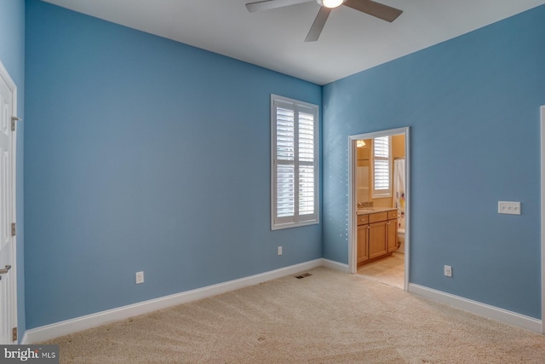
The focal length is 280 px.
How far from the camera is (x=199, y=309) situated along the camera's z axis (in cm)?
311

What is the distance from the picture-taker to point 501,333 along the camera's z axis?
8.43 ft

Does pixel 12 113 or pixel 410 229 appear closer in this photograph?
pixel 12 113

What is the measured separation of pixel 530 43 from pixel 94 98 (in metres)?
4.24

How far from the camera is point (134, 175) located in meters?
2.93

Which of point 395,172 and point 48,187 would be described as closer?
point 48,187

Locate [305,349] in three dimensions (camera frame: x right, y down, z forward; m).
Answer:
(0.28, 1.43, 2.36)

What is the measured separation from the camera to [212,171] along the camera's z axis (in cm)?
349

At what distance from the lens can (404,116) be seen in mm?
3629

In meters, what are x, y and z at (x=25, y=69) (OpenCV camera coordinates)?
(-2.15, -0.98, 2.40)

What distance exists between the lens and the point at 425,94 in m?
3.41

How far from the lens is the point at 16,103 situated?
2.12 metres

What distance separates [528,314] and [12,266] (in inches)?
174

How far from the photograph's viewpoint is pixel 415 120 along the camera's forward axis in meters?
3.52

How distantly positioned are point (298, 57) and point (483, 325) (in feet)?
11.9

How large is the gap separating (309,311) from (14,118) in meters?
3.15

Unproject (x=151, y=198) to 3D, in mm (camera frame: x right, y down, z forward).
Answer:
(-1337, 178, 3039)

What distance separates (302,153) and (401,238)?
2.89 meters

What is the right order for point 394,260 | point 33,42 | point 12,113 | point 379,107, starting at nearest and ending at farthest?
point 12,113
point 33,42
point 379,107
point 394,260

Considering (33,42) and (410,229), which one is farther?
(410,229)

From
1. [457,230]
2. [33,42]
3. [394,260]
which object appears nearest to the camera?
[33,42]

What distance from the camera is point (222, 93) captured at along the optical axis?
11.7 ft

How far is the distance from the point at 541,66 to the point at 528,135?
64 cm
